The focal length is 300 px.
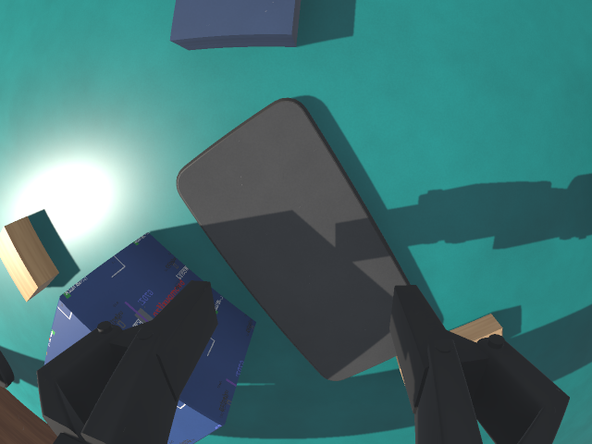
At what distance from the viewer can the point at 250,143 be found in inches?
5.22

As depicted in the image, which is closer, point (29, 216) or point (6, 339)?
point (29, 216)

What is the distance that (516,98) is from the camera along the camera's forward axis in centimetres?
11.9

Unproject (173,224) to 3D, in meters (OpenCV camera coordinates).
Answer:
(-0.067, 0.001, 0.157)

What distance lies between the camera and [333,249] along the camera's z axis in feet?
0.473

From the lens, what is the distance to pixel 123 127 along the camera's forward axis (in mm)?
143

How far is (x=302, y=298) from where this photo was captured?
0.504 feet

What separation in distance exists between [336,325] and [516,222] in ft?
0.386

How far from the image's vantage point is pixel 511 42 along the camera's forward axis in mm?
110

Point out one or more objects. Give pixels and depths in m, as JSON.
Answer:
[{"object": "phone", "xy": [298, 237], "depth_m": 0.144}, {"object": "block", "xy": [235, 23], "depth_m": 0.106}, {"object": "box", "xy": [139, 301], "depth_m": 0.120}]

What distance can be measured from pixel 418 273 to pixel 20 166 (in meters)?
0.277

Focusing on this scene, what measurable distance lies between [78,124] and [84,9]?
7.3cm

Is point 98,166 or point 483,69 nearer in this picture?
point 483,69

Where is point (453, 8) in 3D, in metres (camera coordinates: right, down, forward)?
(0.075, -0.106, 0.110)

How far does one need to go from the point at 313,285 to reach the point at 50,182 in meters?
0.184

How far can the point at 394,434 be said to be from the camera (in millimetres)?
199

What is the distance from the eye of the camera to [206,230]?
0.147 m

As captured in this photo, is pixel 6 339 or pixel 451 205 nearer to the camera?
pixel 451 205
